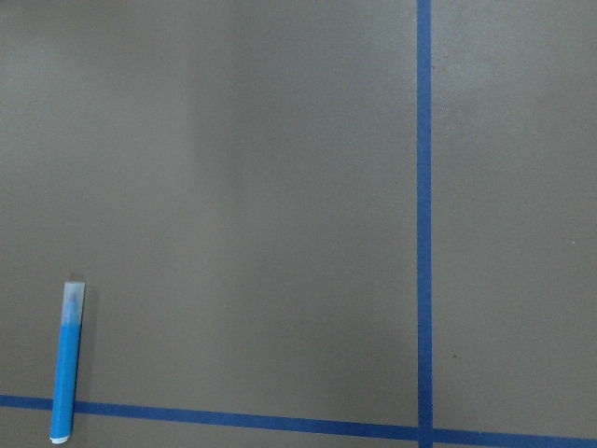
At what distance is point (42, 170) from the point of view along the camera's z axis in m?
0.386

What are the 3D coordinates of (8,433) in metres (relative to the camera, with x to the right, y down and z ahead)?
(-0.255, 0.185, 0.375)

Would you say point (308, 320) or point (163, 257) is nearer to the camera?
point (308, 320)

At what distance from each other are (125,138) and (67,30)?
120mm

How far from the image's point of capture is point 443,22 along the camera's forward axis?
32.8 centimetres

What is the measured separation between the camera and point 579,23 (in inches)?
12.18

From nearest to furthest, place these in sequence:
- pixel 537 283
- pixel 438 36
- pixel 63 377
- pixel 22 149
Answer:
pixel 537 283 < pixel 438 36 < pixel 63 377 < pixel 22 149

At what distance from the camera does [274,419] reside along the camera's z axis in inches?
13.09

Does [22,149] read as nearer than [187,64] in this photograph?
No

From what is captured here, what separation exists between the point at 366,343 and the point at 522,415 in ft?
0.386

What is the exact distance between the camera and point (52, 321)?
37.4cm

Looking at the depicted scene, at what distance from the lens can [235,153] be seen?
35.2 centimetres

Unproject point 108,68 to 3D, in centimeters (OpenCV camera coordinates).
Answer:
(-16.8, -13.6, 37.9)

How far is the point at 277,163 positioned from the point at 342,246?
84 millimetres

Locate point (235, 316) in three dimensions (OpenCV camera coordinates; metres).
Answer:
(-0.050, 0.075, 0.344)

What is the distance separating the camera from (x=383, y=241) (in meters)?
0.326

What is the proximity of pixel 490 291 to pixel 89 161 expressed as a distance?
1.131 ft

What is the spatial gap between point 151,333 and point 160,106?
7.53 inches

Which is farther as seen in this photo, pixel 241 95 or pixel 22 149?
pixel 22 149

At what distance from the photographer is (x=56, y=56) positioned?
39.0 centimetres

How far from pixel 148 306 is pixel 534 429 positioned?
0.304m

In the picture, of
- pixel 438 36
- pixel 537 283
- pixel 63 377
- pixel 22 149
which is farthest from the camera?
pixel 22 149

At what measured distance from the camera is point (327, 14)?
34.5cm
